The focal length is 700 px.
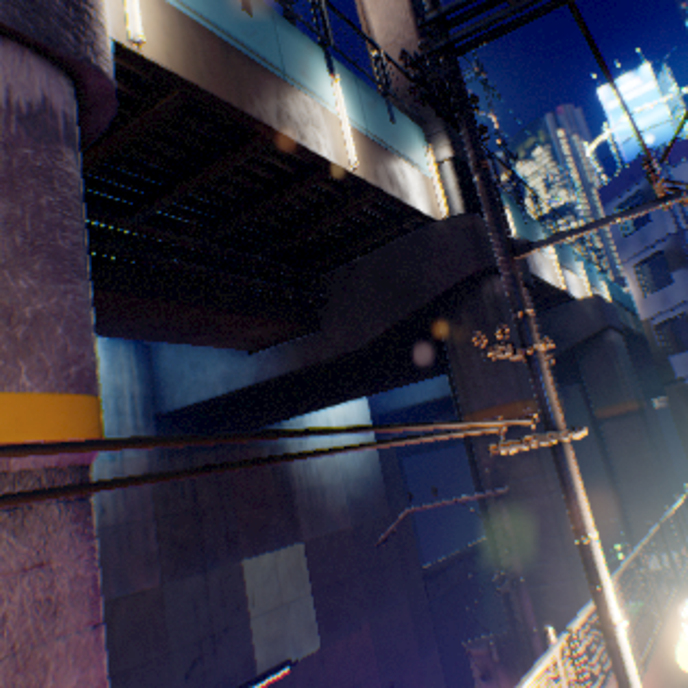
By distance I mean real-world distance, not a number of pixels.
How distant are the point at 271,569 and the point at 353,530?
4.91m

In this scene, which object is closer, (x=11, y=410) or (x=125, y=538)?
(x=11, y=410)

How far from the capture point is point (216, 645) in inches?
744

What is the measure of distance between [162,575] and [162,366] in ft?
16.7

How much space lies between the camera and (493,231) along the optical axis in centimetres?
769

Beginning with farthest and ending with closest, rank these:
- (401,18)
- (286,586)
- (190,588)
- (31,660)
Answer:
(286,586), (190,588), (401,18), (31,660)

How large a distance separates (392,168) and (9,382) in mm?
10460

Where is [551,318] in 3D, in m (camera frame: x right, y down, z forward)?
(8.29, -1.14, 27.38)

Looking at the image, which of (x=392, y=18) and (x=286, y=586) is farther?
(x=286, y=586)

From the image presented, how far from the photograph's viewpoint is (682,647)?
263 inches

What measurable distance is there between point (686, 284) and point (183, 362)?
22135 millimetres

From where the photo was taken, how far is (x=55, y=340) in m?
5.08

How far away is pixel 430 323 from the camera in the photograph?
652 inches

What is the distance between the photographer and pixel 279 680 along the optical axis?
67.5ft

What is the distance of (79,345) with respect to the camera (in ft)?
17.3

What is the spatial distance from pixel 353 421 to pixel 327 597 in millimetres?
6629

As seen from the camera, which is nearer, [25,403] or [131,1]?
[25,403]

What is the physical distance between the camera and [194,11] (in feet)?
29.8

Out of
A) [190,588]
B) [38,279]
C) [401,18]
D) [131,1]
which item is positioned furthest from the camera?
[190,588]

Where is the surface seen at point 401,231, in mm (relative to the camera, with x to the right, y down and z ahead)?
(1424, -2799, 16614)

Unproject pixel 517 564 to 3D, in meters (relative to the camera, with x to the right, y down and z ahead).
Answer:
(3.12, 3.82, 12.96)

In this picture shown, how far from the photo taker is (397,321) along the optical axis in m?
15.6

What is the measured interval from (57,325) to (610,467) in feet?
85.1
